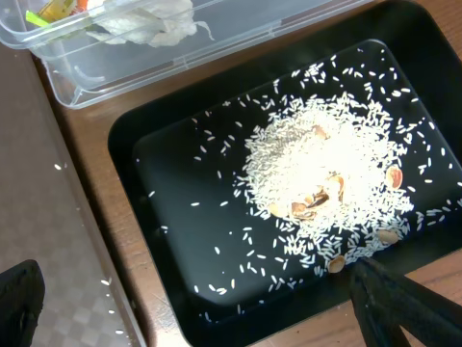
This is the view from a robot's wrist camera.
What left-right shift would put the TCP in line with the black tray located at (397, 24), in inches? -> 6.7 inches to the right.
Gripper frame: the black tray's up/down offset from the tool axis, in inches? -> 3.0 inches up.
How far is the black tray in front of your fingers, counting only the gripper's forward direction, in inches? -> Approximately 8.5 inches.
